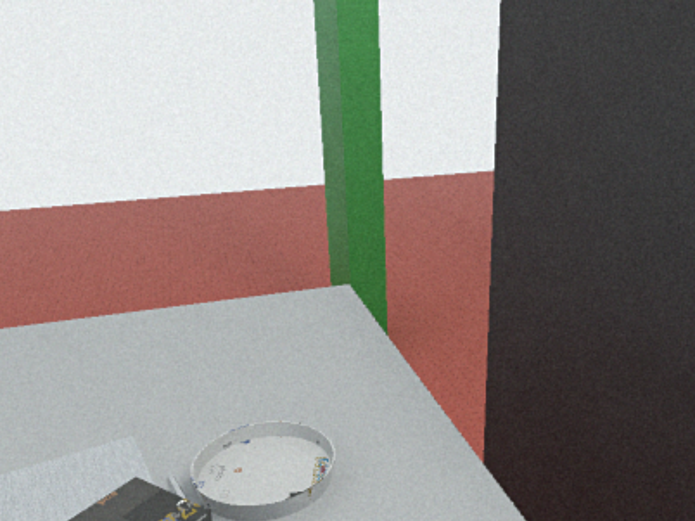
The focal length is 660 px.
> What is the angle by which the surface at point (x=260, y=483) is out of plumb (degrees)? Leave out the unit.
90
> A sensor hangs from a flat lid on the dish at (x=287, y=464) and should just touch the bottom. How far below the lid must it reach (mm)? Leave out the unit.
12
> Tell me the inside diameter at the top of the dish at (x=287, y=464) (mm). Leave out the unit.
105
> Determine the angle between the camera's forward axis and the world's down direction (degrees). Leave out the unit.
72
